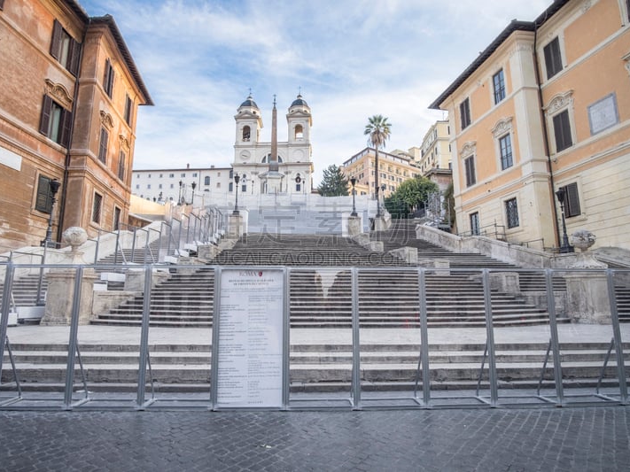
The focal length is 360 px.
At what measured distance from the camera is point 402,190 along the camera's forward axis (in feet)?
172

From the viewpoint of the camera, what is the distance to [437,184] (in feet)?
171

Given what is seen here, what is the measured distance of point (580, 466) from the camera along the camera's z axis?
327 cm

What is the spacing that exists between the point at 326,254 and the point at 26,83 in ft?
56.5

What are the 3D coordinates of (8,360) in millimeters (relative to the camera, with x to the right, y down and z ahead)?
(-5193, 2117, 5969)

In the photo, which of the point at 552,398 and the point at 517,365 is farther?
the point at 517,365

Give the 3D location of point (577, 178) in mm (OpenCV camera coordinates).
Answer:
(13789, -3024, 19293)

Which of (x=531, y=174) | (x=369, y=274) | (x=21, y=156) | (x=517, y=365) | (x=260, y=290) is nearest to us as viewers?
(x=260, y=290)

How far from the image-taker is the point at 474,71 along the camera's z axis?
26.3 m

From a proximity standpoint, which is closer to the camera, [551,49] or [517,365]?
[517,365]

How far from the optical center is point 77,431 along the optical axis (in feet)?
12.8

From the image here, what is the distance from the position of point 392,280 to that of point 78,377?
367 inches

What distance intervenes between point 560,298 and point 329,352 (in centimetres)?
831

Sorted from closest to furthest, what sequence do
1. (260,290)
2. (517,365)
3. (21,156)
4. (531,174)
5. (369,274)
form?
(260,290) → (517,365) → (369,274) → (21,156) → (531,174)

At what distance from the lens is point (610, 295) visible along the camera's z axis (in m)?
5.47

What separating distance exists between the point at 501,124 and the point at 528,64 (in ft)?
12.0

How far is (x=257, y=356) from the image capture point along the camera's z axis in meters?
4.58

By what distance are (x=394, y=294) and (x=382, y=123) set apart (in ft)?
176

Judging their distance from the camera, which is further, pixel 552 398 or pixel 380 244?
pixel 380 244

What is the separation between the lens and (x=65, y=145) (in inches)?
808

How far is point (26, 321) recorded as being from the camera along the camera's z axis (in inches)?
371

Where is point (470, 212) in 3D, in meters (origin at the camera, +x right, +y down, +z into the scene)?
(11.58, -1.70, 27.07)

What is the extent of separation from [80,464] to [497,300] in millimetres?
11247
